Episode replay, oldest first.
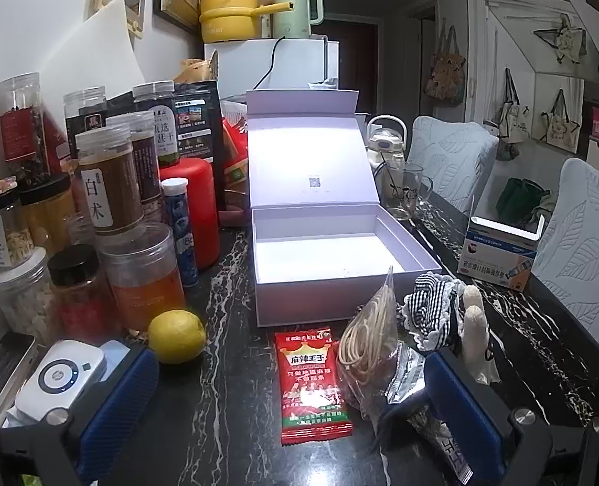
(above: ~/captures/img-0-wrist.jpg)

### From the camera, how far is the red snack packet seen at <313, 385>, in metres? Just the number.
0.269

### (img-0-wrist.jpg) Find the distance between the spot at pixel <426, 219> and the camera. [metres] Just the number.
0.649

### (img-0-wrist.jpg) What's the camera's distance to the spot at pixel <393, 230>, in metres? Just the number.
0.495

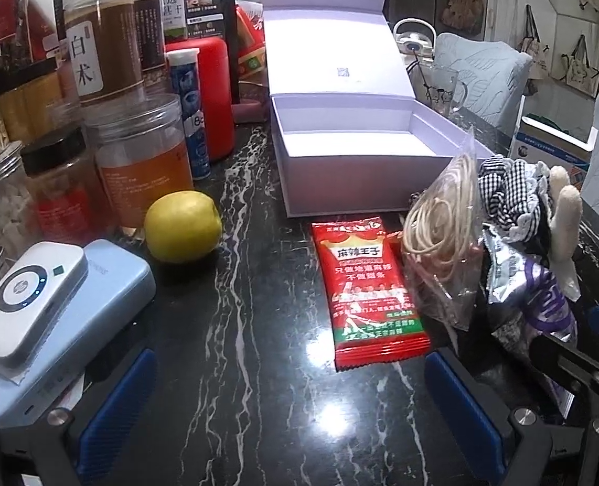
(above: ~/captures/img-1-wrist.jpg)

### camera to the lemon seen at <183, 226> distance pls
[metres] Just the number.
0.208

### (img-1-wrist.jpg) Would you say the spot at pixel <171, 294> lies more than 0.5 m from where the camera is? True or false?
False

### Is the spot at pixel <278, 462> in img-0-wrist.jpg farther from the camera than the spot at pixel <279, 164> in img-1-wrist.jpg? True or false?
False

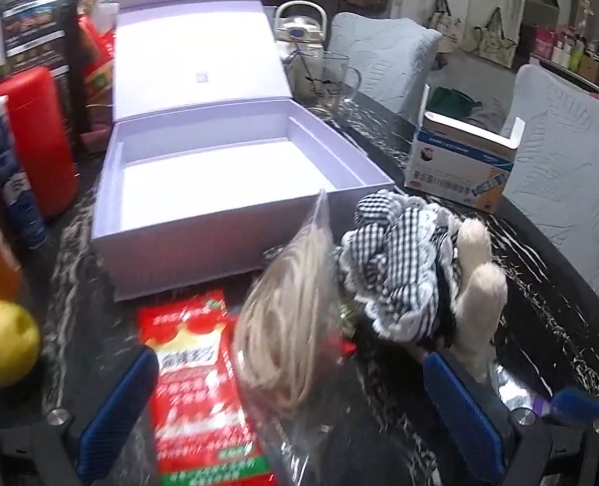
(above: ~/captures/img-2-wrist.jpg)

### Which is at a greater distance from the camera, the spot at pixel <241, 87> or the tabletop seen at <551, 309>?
spot at pixel <241, 87>

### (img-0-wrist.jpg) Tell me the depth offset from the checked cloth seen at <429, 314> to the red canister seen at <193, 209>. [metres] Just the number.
0.148

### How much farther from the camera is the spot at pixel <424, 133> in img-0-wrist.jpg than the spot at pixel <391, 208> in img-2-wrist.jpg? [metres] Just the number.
0.817

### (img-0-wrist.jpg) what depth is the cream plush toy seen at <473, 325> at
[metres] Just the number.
0.225

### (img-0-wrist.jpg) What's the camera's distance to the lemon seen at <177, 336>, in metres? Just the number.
0.275

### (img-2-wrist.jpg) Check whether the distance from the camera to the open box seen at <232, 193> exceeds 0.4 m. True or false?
False

